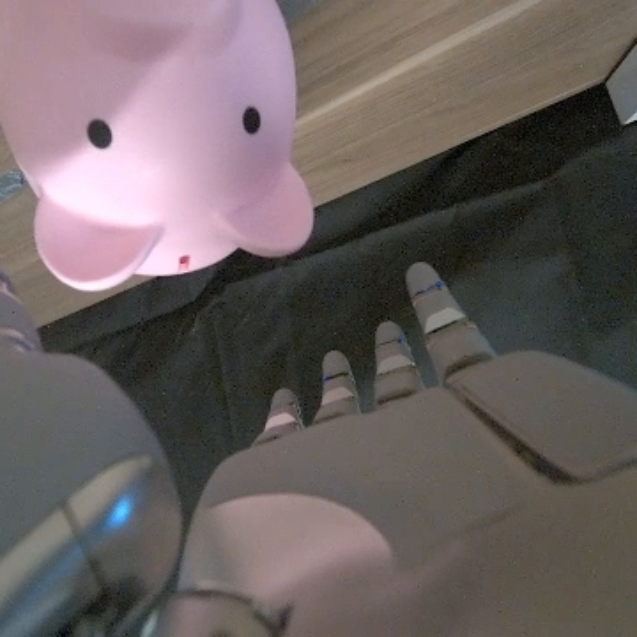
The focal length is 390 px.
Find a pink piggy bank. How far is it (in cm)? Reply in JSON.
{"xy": [144, 85], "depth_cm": 11.5}
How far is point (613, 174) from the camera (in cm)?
36.4
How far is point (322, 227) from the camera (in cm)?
48.1
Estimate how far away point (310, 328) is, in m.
0.474
